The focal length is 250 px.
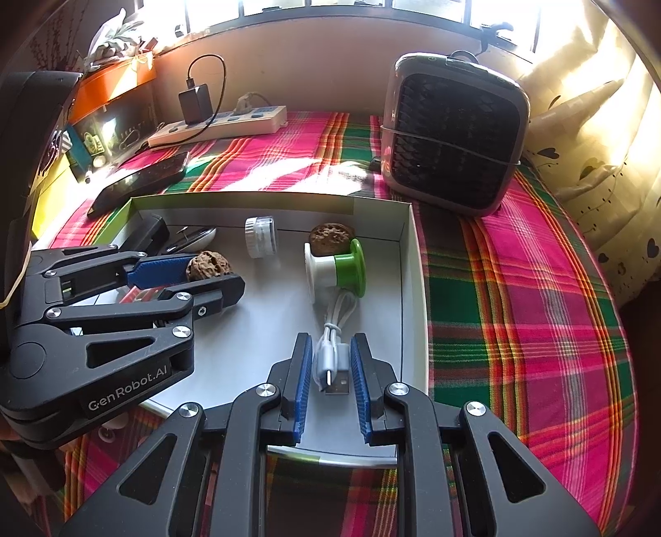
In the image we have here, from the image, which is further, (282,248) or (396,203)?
(282,248)

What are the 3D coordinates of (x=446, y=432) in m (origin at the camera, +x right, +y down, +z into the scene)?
(0.037, 0.048, 0.063)

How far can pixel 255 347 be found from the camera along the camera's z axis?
0.439 ft

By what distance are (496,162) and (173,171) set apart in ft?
1.083

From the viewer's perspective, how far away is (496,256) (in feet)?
0.576

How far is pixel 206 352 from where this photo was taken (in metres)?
0.130

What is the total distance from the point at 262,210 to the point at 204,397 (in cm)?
12.9

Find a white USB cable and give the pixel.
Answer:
(330, 364)

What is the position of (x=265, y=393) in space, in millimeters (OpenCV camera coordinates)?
(-21, 38, 76)

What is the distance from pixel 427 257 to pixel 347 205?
0.069m

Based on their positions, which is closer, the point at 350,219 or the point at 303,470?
the point at 303,470

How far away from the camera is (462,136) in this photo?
0.484 ft

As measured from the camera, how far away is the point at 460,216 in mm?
203

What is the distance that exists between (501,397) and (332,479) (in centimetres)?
10.4

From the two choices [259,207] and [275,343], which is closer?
[275,343]

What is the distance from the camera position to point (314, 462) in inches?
2.80

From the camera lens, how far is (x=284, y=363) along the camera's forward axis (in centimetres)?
10.0

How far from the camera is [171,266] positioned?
0.444 ft
